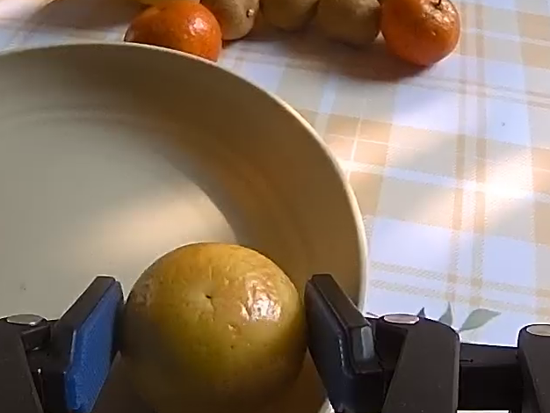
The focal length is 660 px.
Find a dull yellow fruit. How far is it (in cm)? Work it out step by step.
Position in the image: (212, 320)
Opposite edges: (122, 336), (305, 336)
Size in the image = 305 − 122 = 183 px
Actual size ≈ 3.7 cm
Depth = focal length × actual size ÷ size in the image = 660 × 3.7 ÷ 183 = 13.3 cm
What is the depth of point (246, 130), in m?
0.23
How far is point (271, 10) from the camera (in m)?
0.30
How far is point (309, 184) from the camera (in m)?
0.20
